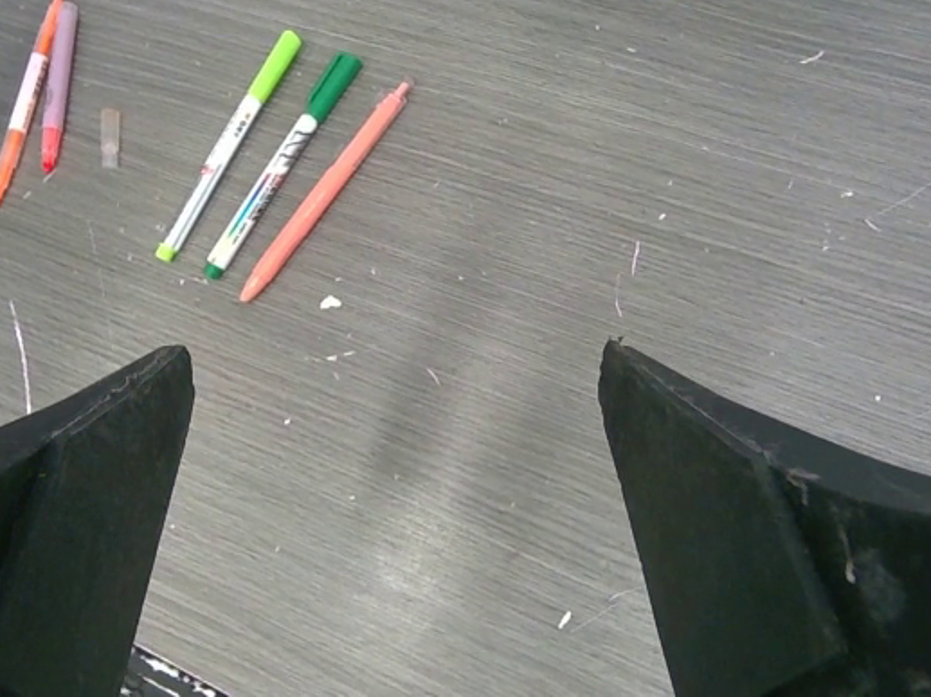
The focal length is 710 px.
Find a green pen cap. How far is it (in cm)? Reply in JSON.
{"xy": [346, 65], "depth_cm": 37.9}
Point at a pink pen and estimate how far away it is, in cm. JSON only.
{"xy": [67, 22], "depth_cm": 41.5}
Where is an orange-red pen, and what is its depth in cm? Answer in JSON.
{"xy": [38, 62], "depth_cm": 41.2}
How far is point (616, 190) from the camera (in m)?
0.352
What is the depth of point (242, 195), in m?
0.382
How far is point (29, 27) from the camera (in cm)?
42.7
